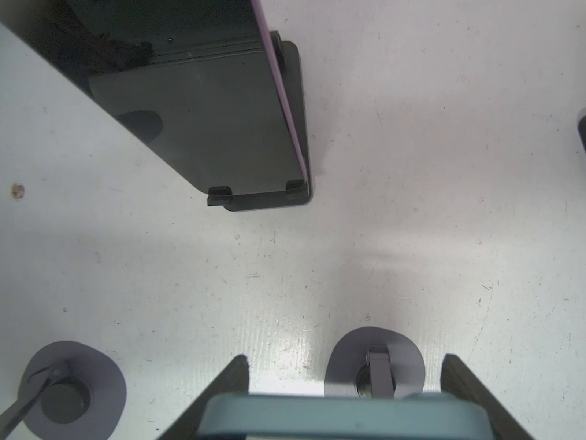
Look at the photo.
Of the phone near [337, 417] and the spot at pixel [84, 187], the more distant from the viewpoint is the spot at pixel [84, 187].
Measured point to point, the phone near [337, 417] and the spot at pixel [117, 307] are 22.4cm apart.
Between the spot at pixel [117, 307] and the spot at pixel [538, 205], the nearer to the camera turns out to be the spot at pixel [538, 205].
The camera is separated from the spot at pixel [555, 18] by 16.7cm.
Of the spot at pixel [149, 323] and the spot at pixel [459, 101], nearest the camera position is the spot at pixel [459, 101].
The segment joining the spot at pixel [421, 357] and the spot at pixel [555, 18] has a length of 28.0cm.
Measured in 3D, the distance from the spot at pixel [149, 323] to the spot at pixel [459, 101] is 30.1cm.
